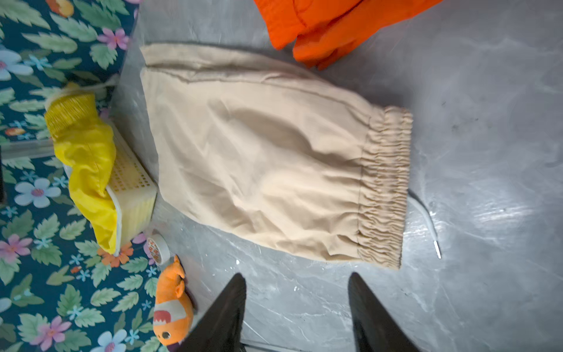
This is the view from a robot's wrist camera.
Suppose a toy car drives from the white drawstring straight to the photo's right side. Does it have to cross the middle of the photo?
1: no
2: yes
Answer: 1: no
The white drawstring would fall on which page of a book spread, left or right, if the image is printed mirrored?
1: left
2: right
Answer: 1: left
